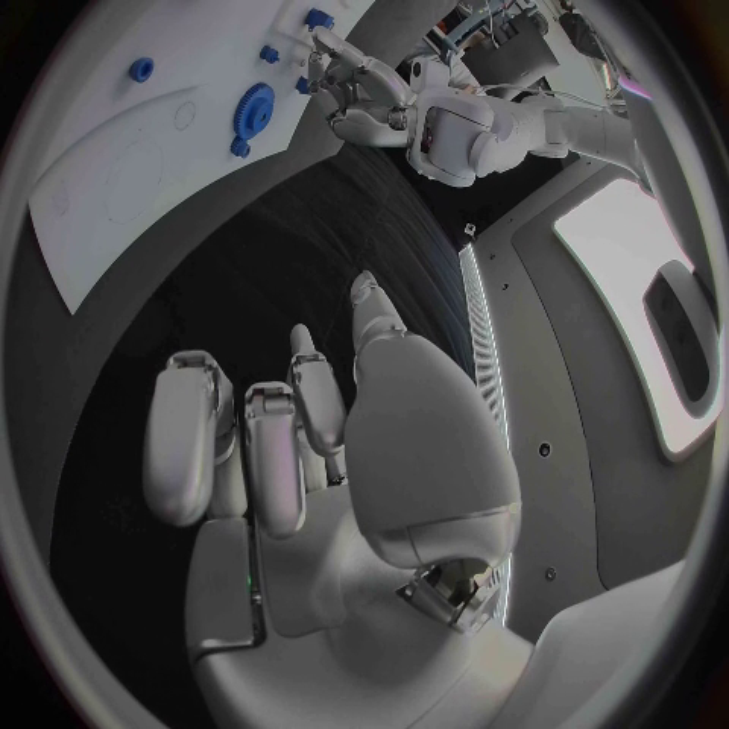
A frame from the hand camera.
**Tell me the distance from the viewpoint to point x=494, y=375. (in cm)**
153.8cm, roughly.

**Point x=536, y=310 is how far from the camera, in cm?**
It's about 140.5cm away.

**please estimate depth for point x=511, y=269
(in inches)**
I'd estimate 72.6in.

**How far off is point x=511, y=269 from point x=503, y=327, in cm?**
Estimated: 67.7cm.

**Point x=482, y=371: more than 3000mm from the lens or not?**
no

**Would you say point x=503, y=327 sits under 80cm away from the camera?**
no

